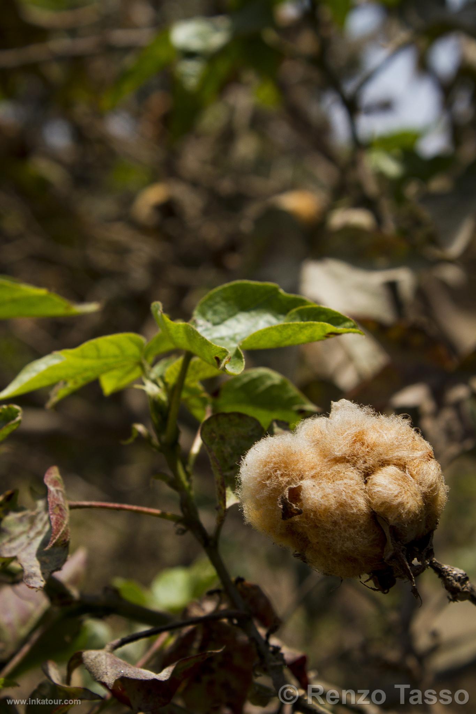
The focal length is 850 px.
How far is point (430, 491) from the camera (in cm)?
21.4
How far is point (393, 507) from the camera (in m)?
0.207
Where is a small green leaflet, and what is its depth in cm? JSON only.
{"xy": [250, 323], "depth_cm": 26.1}
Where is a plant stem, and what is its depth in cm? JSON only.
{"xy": [175, 627], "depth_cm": 24.8}
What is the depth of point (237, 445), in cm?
25.0
